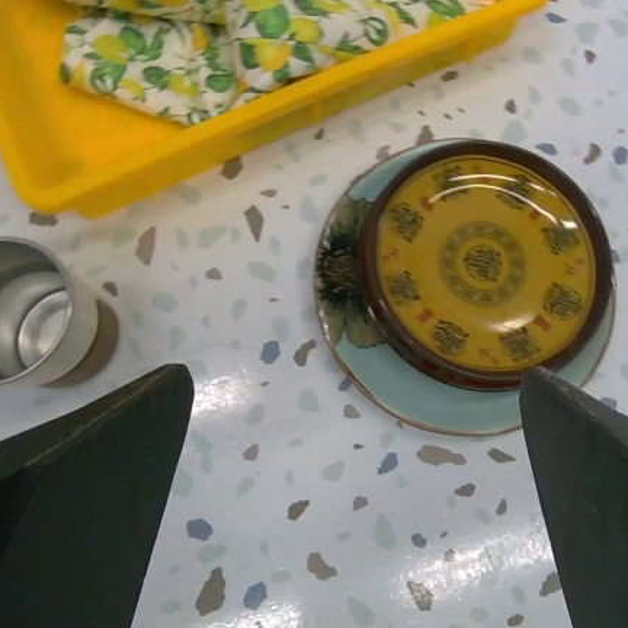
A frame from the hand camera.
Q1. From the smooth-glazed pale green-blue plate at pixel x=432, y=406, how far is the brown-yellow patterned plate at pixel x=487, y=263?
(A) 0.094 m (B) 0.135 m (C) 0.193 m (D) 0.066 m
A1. A

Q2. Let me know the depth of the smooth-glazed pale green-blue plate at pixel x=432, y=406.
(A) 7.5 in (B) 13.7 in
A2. B

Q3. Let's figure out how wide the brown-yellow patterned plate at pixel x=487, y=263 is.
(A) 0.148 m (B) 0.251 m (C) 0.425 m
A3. A

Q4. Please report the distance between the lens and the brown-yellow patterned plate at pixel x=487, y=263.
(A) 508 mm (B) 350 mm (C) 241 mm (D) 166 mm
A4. B

